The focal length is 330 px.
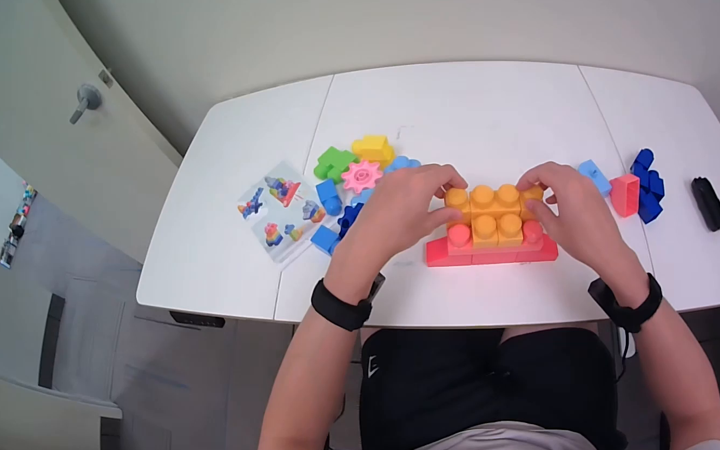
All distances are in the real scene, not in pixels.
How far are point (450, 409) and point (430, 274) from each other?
8.44 inches

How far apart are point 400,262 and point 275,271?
0.21 metres

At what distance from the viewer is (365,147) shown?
1.735ft

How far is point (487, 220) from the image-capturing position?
0.39 metres

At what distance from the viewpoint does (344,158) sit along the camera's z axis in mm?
581

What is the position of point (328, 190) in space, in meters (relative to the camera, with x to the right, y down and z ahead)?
(-0.053, -0.059, 0.562)

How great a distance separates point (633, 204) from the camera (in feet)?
1.32

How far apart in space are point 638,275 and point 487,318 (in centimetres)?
24.5

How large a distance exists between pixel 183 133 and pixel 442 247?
0.84m

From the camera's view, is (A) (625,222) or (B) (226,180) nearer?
(A) (625,222)

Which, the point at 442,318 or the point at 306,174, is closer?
the point at 442,318

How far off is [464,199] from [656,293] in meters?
0.25

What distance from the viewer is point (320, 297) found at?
0.36m

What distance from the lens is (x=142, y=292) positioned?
0.64 m

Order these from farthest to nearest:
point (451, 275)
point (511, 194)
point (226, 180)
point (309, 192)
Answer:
point (226, 180)
point (309, 192)
point (451, 275)
point (511, 194)

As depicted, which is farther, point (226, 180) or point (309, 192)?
point (226, 180)

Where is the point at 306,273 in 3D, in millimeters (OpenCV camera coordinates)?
(-87, 77, 531)

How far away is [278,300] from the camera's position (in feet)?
1.72

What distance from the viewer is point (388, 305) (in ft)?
1.56

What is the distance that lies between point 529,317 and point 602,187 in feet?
0.80

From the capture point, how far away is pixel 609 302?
0.29 m

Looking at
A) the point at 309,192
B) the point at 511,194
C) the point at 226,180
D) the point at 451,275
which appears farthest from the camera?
the point at 226,180

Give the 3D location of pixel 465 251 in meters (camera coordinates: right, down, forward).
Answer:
(0.138, 0.034, 0.422)
